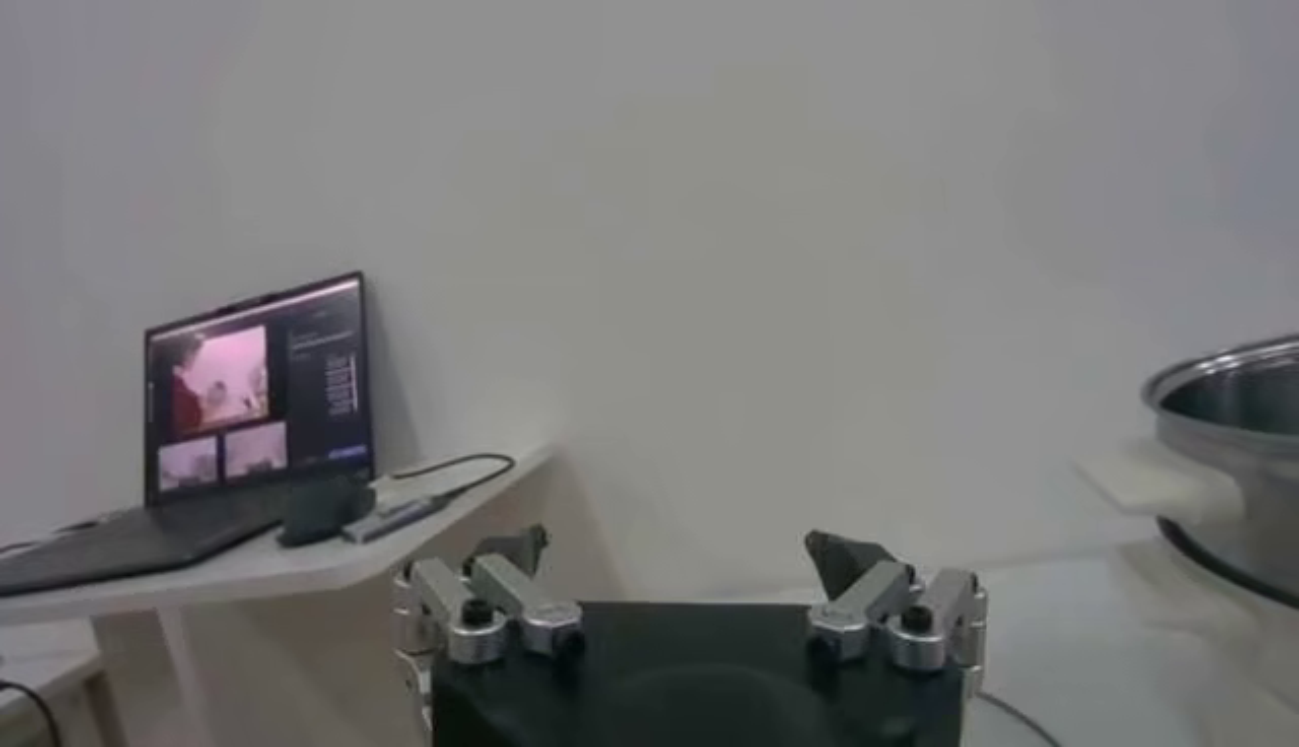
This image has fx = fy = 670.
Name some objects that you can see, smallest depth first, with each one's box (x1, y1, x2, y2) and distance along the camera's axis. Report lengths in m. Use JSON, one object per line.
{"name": "silver metal pot", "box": [1143, 335, 1299, 607], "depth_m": 0.400}
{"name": "black laptop", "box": [0, 274, 373, 595], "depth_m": 0.852}

